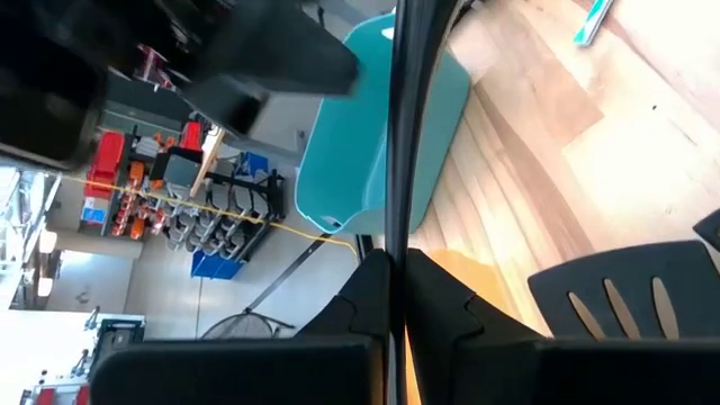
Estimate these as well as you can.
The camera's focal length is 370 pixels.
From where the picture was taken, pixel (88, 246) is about 472.7 cm away.
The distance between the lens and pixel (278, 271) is 300.2 cm.
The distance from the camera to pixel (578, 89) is 35.0 cm.
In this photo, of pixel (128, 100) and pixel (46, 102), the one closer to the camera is pixel (46, 102).
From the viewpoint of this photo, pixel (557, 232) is 33.7 cm away.
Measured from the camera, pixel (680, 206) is 26.6 cm away.
